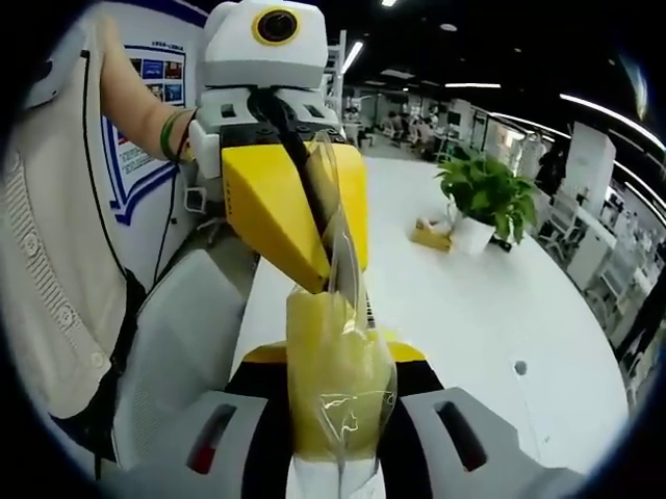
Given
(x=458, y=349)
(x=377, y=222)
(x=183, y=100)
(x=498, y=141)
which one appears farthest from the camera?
(x=498, y=141)

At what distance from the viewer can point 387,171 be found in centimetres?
136.4

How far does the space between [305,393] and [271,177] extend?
0.220 ft

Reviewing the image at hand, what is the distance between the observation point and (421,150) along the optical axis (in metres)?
4.998

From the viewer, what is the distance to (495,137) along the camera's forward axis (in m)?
3.958

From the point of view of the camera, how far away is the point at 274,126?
0.074 metres

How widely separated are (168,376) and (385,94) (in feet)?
21.152

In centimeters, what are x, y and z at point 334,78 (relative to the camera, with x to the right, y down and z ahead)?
(-0.2, -167.8, 173.0)

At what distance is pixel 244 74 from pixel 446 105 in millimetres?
6253

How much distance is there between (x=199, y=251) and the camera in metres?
0.370

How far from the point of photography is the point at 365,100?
16.242ft

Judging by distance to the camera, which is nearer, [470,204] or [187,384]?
[187,384]

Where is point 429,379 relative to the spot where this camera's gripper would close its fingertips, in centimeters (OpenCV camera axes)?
(2.3, -0.6, -6.3)

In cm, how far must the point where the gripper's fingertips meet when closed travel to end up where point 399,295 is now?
40.1

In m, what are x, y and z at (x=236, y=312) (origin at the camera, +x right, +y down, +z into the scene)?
(-0.215, 0.146, 0.432)

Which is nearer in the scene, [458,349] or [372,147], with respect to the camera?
[458,349]

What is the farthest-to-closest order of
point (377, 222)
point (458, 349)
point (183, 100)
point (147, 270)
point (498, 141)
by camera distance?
point (498, 141), point (183, 100), point (147, 270), point (377, 222), point (458, 349)

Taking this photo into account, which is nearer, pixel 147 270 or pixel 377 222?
pixel 377 222

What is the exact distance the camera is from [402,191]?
1059 millimetres

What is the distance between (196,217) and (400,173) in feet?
6.541

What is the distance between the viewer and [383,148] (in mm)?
5259

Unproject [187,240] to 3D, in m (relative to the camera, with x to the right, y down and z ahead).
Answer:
(-1.487, -0.053, 1.865)

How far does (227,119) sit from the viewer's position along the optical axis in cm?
7.3

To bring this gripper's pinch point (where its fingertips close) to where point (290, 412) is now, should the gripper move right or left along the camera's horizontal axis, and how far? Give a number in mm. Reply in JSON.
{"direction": "left", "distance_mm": 27}

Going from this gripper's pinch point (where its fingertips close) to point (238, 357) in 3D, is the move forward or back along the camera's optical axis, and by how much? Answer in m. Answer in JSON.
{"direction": "forward", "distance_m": 0.221}

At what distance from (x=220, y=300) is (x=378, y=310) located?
0.337 m

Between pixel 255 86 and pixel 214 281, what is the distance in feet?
1.276
